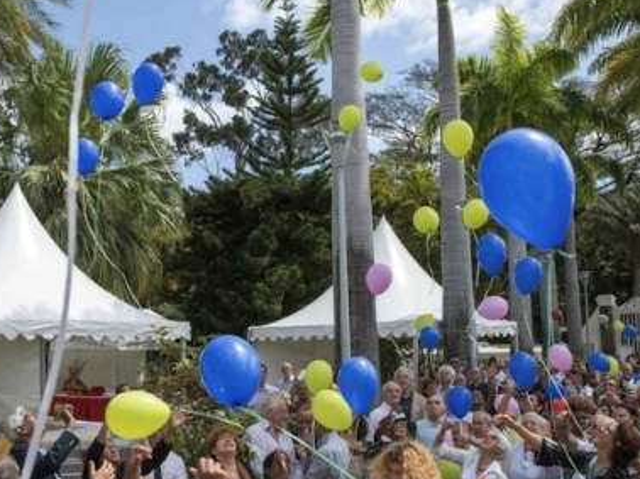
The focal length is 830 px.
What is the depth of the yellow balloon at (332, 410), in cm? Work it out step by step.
Edges: (311, 411), (352, 411)
Actual size: about 24.2 cm
Size in the image = 352 - 311 = 41 px
Distance from the camera = focal length * actual size / size in the image = 830 * 24.2 / 41 = 489.9 cm
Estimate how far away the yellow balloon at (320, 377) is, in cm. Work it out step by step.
Edges: (314, 359), (314, 395)
Actual size: about 27.0 cm
Size in the image = 395 - 359 = 36 px
Distance from the camera = focal length * actual size / size in the image = 830 * 27.0 / 36 = 622.5 cm
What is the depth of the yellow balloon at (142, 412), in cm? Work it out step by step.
Edges: (104, 413), (171, 413)
Actual size: about 26.1 cm
Size in the image = 171 - 104 = 67 px
Distance from the camera = focal length * actual size / size in the image = 830 * 26.1 / 67 = 323.3 cm
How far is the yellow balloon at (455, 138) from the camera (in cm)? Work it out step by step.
Edges: (459, 118), (459, 159)
Actual size: about 33.7 cm
Size in the image = 159 - 118 = 41 px
Distance from the camera = focal length * actual size / size in the image = 830 * 33.7 / 41 = 682.2 cm
